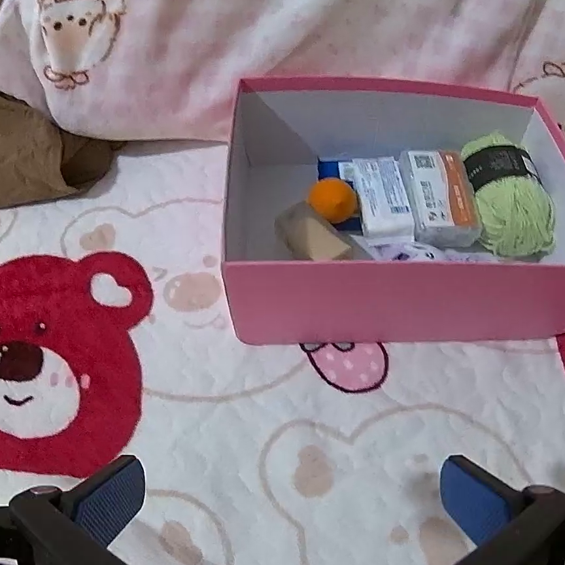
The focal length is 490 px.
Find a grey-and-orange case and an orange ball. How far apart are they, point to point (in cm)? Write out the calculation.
Grey-and-orange case: at (440, 196), depth ≈ 38.7 cm
Orange ball: at (332, 201), depth ≈ 39.2 cm
Offset across the image ≈ 9.3 cm
Depth offset = 39.2 − 38.7 = 0.5 cm
Total distance = √(offset across the image² + depth offset²) = √(9.3² + 0.5²) = 9.3 cm
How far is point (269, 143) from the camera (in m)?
0.438
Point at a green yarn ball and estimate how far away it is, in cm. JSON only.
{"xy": [512, 203], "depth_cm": 36.7}
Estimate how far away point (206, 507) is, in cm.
32.1
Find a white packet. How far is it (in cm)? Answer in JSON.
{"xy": [384, 196], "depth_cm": 39.8}
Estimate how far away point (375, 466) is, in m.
0.335
